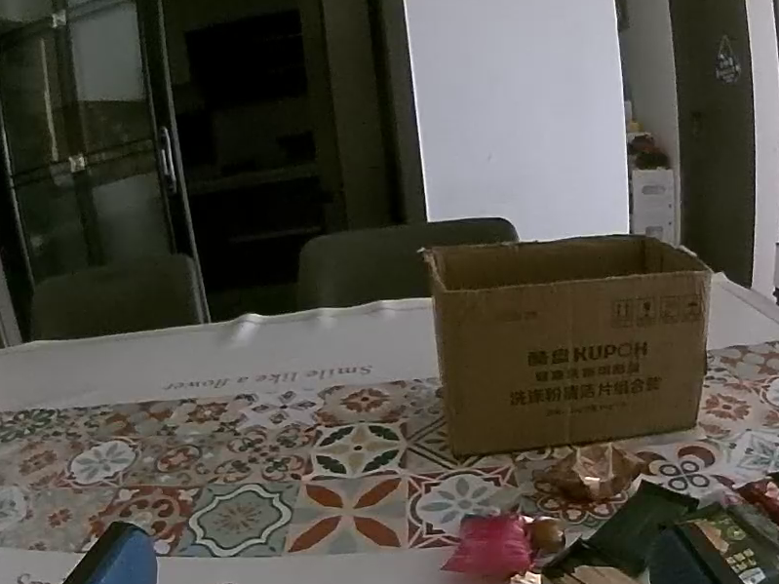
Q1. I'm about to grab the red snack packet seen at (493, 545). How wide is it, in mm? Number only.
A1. 46

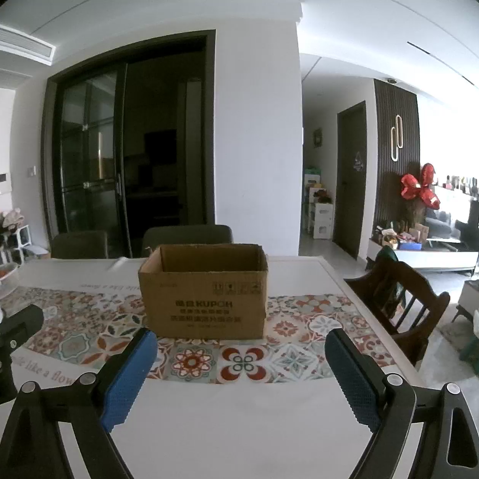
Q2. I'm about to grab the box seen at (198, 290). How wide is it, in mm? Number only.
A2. 226

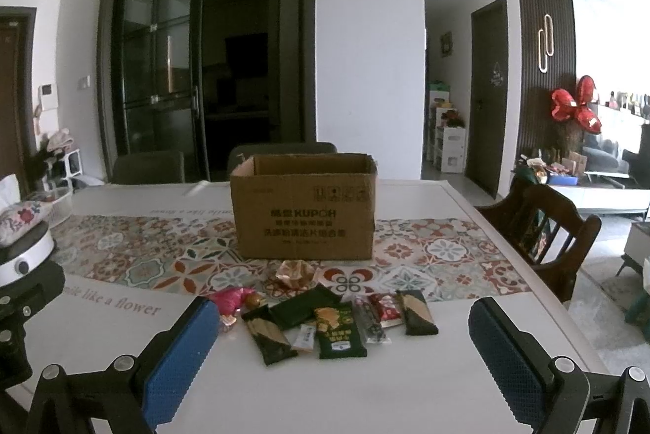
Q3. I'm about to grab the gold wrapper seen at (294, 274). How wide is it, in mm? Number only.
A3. 50

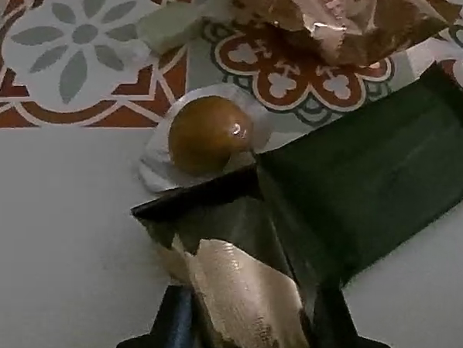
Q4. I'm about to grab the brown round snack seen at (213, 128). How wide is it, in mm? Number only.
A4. 27

